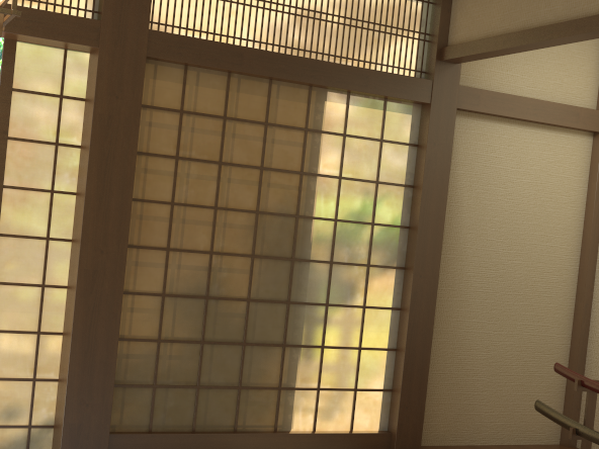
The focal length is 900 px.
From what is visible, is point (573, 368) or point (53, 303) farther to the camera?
point (573, 368)

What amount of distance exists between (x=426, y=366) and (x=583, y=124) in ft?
6.27

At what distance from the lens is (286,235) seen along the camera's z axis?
516cm

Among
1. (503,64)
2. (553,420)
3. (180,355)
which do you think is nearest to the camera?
(180,355)

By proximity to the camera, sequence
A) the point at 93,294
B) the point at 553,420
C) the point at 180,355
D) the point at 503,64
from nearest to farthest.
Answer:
the point at 93,294
the point at 180,355
the point at 553,420
the point at 503,64

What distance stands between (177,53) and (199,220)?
2.99 ft

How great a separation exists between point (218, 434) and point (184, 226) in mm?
1178

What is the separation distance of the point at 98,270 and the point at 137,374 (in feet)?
2.08

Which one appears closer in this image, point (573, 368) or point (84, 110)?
point (84, 110)

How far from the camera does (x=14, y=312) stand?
456 centimetres

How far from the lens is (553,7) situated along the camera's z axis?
4.73 metres

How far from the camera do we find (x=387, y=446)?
549cm

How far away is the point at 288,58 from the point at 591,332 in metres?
2.80

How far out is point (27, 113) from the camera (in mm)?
4543

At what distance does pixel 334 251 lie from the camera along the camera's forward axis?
531cm

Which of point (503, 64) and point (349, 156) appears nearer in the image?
point (349, 156)

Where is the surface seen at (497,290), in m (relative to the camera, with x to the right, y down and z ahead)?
(1.25, 0.42, 5.86)

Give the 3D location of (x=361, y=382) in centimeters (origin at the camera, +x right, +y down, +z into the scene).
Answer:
(37, 95, 544)

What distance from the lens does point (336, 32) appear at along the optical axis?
5.24 m

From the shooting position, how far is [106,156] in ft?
14.9

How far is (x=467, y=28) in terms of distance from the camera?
210 inches

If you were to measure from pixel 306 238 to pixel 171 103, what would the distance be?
1.11 meters

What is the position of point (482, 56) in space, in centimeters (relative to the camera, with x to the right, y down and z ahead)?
(103, -96, 522)
